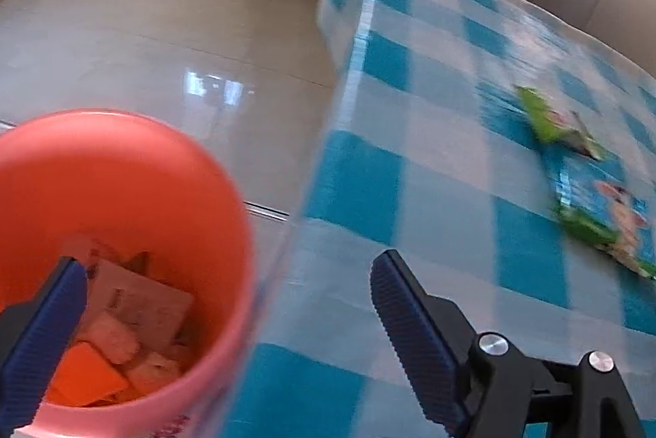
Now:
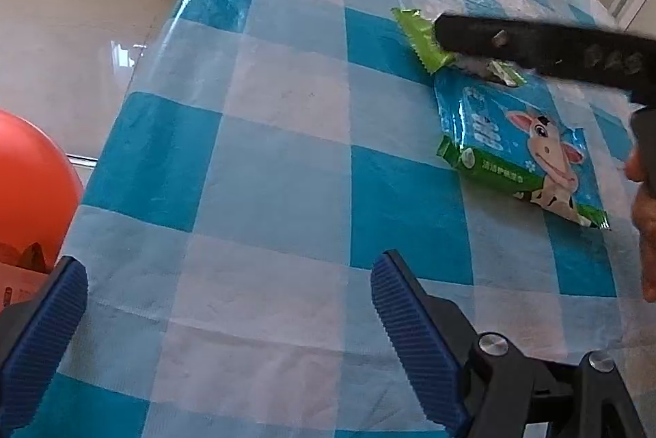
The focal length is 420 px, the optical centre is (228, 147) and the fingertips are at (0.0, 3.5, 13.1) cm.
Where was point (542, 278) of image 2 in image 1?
[613, 313]
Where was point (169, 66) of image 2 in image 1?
[360, 112]
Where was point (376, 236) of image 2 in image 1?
[512, 265]
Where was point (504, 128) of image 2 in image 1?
[593, 193]
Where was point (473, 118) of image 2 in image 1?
[573, 183]
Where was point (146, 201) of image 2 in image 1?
[359, 220]
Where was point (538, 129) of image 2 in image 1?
[616, 196]
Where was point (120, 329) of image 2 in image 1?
[345, 318]
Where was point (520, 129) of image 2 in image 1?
[603, 195]
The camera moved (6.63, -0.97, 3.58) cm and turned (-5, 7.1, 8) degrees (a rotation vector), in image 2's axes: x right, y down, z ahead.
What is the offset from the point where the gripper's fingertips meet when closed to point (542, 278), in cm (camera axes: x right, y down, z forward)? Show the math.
Same point in image 1: (613, 313)
Lens distortion: too large to triangulate
Estimated depth: about 14.6 cm
Right of the camera: about 14.4 cm
Down from the camera: about 6.0 cm
From the fingertips = (right, down, depth) - fingertips = (14.4, 6.0, 14.6) - (0.0, 3.5, 13.1) = (14.4, 2.5, 1.5) cm
Between the fingers? no
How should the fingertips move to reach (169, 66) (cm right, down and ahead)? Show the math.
Same point in image 1: (360, 112)
Lens distortion: small
With the camera's turn undone = (360, 112) rotated by (5, -7.1, -8) degrees = (298, 62)
Shift in x = 298 - 169 = 129 px
Pixels from centre = 298 - 228 = 70 px
Depth = (focal length * move right - pixels from centre * move ahead) / shift = (420 * 6.63 - 70 * 3.58) / 129 = (2784.6 - 250.6) / 129 = 2534 / 129 = 19.6 cm
Right of the camera = (x - centre x) * depth / focal length = (169 - 228) * 19.6 / 420 = -2.8 cm
Down from the camera = (y - centre y) * depth / focal length = (66 - 147) * 19.6 / 420 = -3.8 cm
From the fingertips = (right, down, depth) - fingertips = (-2.8, -3.8, 19.6) - (0.0, 3.5, 13.1) = (-2.8, -7.3, 6.5) cm
Between the fingers? no
